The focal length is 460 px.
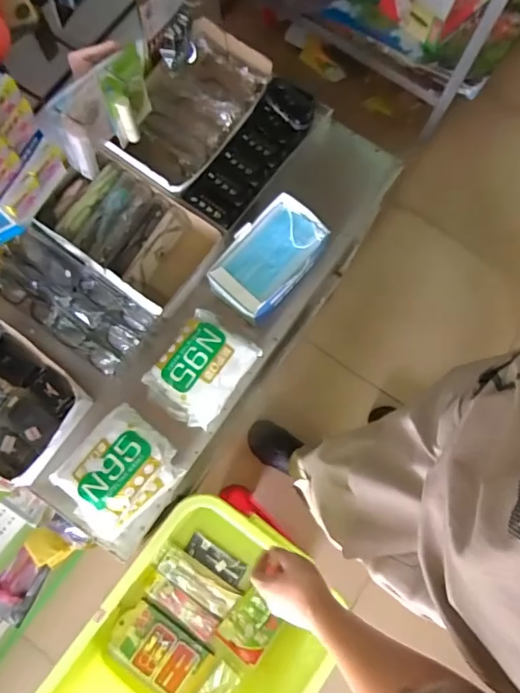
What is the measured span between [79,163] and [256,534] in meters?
0.667

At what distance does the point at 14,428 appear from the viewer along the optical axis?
2.328 ft

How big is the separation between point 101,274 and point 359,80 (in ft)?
5.004

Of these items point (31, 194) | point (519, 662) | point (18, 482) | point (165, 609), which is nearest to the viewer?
point (519, 662)

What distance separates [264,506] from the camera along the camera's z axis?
143.4 cm

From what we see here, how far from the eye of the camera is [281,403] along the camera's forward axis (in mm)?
1478

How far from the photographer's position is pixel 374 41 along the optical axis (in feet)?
5.090

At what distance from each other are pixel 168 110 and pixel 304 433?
100.7 cm

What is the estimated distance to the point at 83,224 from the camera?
2.463ft

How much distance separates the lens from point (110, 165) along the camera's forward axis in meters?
0.769

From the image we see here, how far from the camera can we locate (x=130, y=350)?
725 mm

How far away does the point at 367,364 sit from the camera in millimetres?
1522

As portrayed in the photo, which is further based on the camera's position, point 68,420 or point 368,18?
point 368,18

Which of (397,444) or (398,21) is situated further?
(398,21)

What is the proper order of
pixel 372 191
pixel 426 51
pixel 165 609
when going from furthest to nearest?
pixel 426 51 → pixel 165 609 → pixel 372 191

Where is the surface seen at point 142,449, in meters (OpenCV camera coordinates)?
(-0.157, 0.137, 0.614)

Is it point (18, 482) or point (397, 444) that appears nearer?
point (397, 444)

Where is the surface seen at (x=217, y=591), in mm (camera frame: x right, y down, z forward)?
(-96, 556, 1044)

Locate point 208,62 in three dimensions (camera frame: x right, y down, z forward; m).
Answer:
(-0.089, -0.496, 0.803)

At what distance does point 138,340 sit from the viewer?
28.46 inches

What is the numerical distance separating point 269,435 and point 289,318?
2.493 feet

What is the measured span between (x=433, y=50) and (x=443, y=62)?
100mm

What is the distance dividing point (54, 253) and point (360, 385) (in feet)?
3.482
